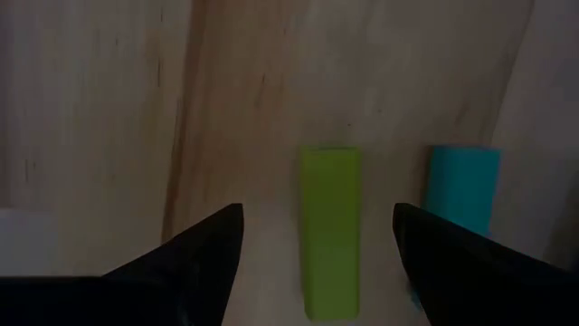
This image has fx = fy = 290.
Prompt: If you reflected this image in a mirror held along its bottom edge, would the reflection show the cyan block at (461, 190) to the left or right of the yellow-green block at (330, 231)? Answer in JSON.
Response: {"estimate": "right"}

Prompt: Copying the photo's arrangement of the yellow-green block at (330, 231) and the cyan block at (461, 190) onto a shelf, which side would the yellow-green block at (330, 231) occupy, right or left? Answer in JSON.
Response: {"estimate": "left"}

